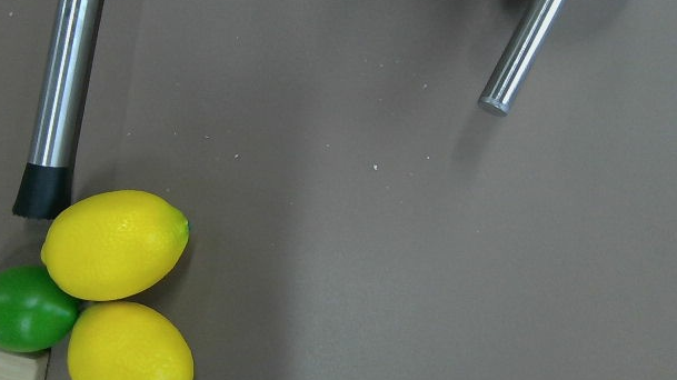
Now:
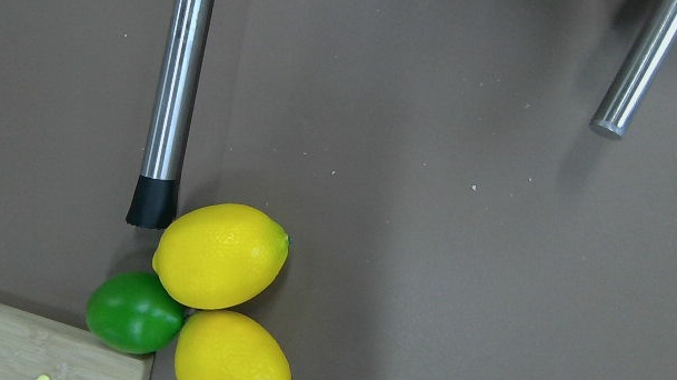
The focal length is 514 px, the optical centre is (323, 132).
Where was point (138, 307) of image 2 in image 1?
[25, 302]
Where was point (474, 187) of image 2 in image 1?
[375, 166]
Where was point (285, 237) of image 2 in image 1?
[184, 222]
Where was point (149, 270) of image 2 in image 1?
[39, 263]
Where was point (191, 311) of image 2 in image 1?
[87, 304]
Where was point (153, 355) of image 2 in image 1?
[48, 352]
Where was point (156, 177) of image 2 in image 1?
[45, 164]
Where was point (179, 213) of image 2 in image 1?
[73, 202]
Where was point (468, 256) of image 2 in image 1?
[371, 234]
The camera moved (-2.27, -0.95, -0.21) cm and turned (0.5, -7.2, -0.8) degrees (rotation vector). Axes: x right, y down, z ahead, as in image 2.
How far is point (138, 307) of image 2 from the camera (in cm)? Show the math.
Same point in image 1: (25, 302)
Lens distortion: small
With the camera's turn undone = (25, 302) rotated by (-0.5, 7.2, 0.8) degrees = (103, 293)
Parallax in x = 103 - 138 = -35 px
Pixels from centre = 103 - 323 = -220 px
Depth = (focal length · move right - pixels from centre · move ahead) / parallax = (514 · (-2.27) - (-220) · (-0.21)) / (-35) = (-1166.78 - 46.2) / (-35) = -1212.98 / (-35) = 34.7 cm
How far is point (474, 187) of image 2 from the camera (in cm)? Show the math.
Same point in image 1: (375, 166)
Lens distortion: small
With the camera's turn undone = (375, 166) rotated by (-0.5, 7.2, 0.8) degrees = (441, 172)
Parallax in x = 441 - 474 = -33 px
Pixels from centre = 441 - 323 = 118 px
Depth = (focal length · move right - pixels from centre · move ahead) / parallax = (514 · (-2.27) - 118 · (-0.21)) / (-33) = (-1166.78 - (-24.78)) / (-33) = -1142 / (-33) = 34.6 cm
